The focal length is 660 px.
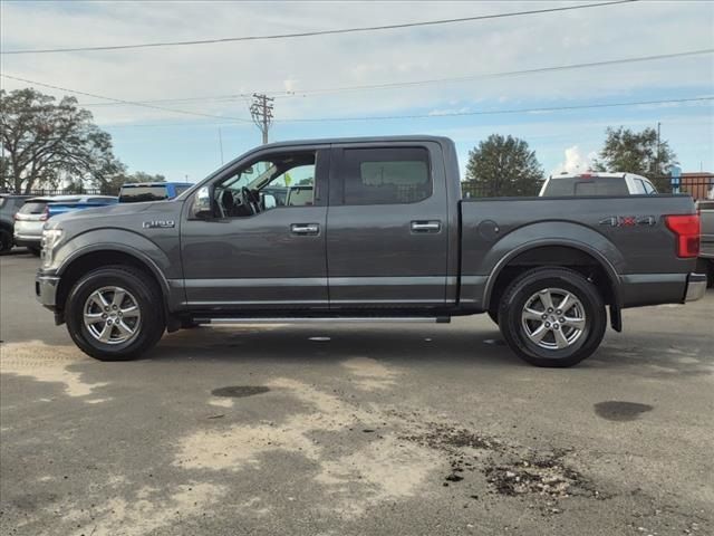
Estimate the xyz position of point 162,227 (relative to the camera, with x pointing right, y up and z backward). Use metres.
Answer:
(-1.80, 0.38, -6.12)

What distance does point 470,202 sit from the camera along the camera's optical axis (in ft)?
19.3

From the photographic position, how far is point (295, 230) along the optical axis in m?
5.97

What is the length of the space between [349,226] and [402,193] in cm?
57

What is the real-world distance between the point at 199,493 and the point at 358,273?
286 cm

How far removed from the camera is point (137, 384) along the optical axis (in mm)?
5547

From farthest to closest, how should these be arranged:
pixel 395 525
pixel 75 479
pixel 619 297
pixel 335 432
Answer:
pixel 619 297, pixel 335 432, pixel 75 479, pixel 395 525

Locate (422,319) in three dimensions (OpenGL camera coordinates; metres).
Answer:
(0.59, -0.47, -5.96)

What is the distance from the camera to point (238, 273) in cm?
607

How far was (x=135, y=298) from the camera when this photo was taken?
6145mm

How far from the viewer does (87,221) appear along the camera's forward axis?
626cm

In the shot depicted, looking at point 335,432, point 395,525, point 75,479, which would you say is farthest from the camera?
point 335,432

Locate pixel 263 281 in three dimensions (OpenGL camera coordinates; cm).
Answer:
(-85, -13, -606)

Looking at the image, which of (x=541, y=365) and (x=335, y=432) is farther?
(x=541, y=365)

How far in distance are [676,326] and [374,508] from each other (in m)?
6.07

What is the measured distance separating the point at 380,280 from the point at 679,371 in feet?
9.05

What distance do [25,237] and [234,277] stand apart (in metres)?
14.0

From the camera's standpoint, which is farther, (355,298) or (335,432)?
(355,298)

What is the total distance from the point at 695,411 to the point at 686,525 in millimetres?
1875

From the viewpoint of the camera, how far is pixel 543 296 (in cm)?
584

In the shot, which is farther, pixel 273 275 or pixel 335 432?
pixel 273 275

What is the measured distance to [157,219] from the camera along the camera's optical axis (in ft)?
20.1

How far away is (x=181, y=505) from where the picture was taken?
335 centimetres
